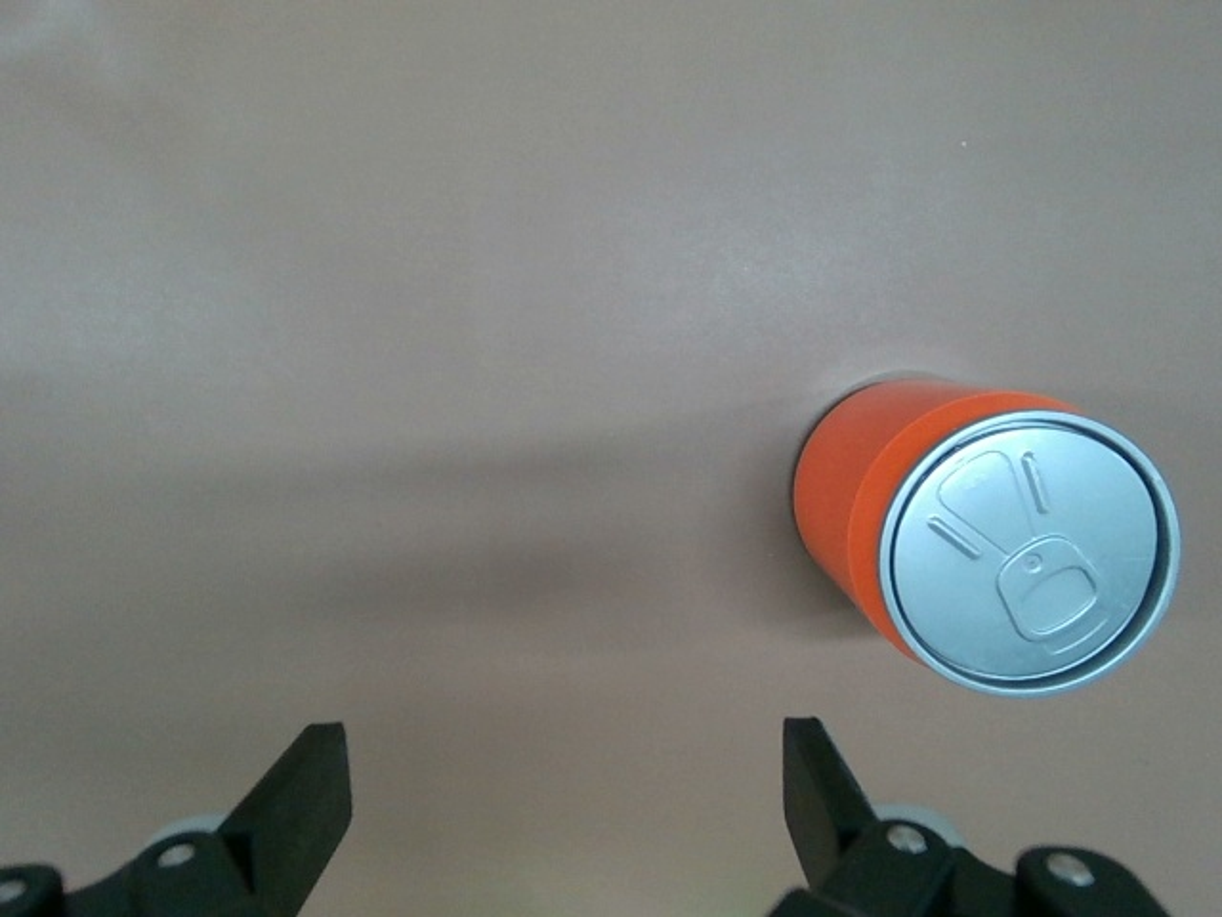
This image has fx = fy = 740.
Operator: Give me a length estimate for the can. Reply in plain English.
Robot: 10.1in, roughly.
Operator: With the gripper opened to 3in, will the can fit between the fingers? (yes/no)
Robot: No
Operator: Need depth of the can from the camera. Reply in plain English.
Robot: It's roughly 16.4in from the lens.
